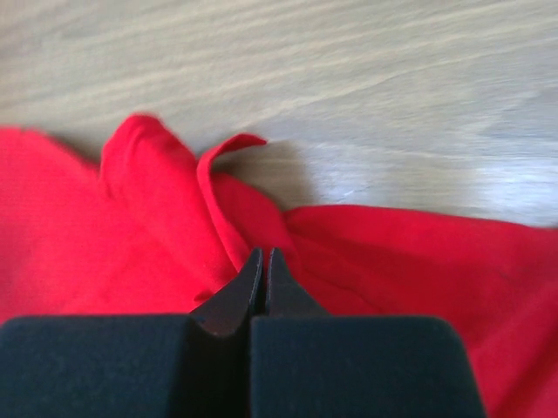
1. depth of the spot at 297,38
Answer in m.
0.20 m, roughly.
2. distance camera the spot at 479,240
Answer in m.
The spot at 479,240 sits about 0.17 m away.
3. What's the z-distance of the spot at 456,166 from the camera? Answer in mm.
That's 170 mm.
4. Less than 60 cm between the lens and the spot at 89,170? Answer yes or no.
Yes.
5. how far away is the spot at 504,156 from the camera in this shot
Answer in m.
Approximately 0.16 m.
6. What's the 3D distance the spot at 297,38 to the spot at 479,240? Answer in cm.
About 15 cm.
